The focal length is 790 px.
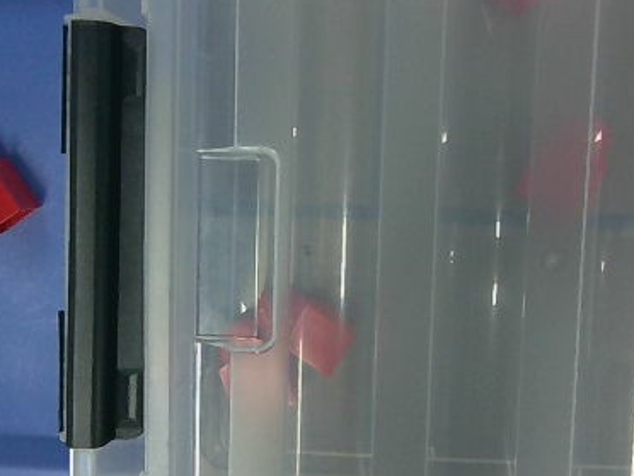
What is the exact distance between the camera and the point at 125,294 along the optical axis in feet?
1.054

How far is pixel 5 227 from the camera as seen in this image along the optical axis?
479 mm

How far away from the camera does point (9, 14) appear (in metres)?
0.473

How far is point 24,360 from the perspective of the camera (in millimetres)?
497

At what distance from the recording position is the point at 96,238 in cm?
31.3

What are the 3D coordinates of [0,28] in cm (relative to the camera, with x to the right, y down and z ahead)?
(-18.8, -12.5, 47.4)

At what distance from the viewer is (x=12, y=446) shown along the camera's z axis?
19.68 inches

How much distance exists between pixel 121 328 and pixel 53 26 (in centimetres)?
23.5

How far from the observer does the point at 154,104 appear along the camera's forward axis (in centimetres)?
32.0

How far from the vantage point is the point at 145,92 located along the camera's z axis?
31.7 cm

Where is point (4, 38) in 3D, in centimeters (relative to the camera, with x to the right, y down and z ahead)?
(-18.6, -11.9, 47.5)

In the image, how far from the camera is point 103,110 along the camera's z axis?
1.014 ft

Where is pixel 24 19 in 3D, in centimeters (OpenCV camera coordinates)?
(-17.3, -13.0, 47.3)
